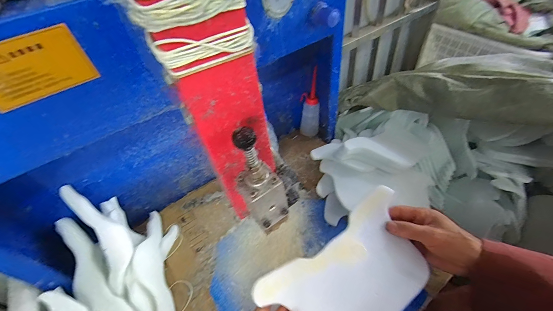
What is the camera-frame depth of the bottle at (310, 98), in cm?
68.1
